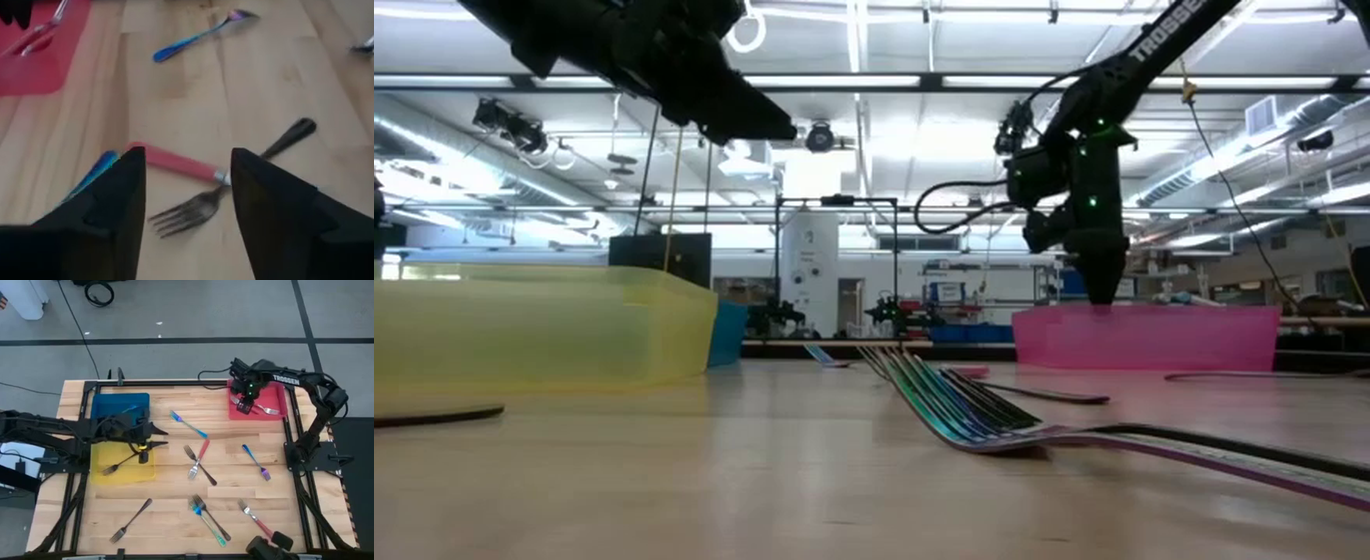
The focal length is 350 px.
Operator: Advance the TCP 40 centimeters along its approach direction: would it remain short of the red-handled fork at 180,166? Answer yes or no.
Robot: No
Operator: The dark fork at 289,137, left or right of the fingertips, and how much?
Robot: 11.5 centimeters to the right
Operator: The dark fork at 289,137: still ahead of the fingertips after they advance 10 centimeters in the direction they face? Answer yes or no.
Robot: Yes
